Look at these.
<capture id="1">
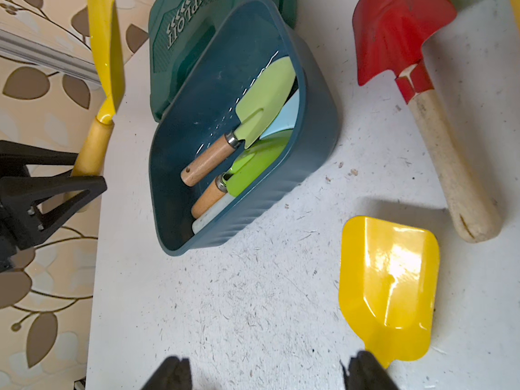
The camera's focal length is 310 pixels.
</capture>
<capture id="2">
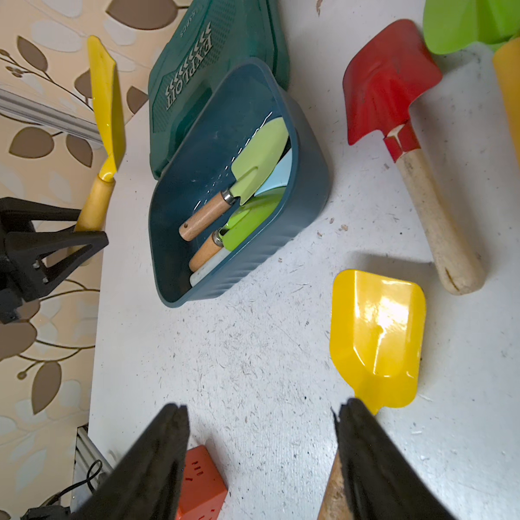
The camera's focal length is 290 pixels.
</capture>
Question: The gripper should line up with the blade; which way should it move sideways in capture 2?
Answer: right

